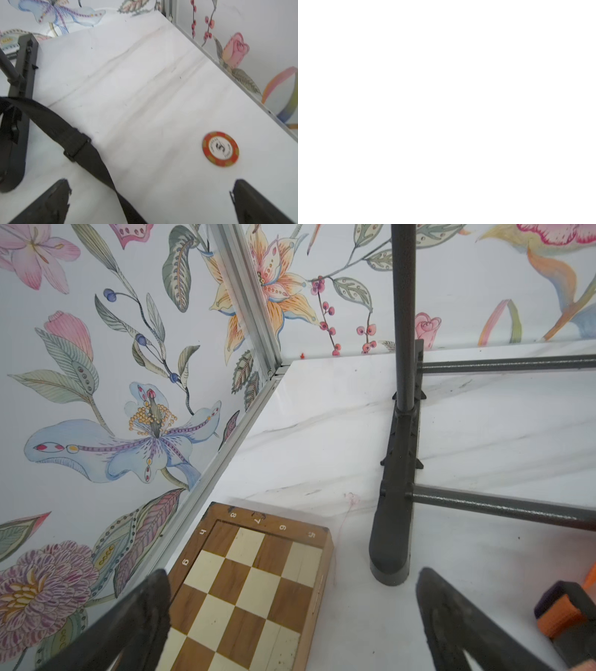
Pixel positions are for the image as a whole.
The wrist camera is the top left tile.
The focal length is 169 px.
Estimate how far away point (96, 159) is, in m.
0.196
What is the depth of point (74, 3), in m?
0.425
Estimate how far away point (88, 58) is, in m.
0.334
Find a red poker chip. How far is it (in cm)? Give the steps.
Pixel: (220, 149)
Edge pixels: (208, 160), (231, 137)
Apparent span = sqrt((231 - 208)^2 + (160 - 137)^2) = 33 px
Real span ≈ 4.0 cm
Distance = focal length * real span / apparent span = 169 * 4.0 / 33 = 20.5 cm
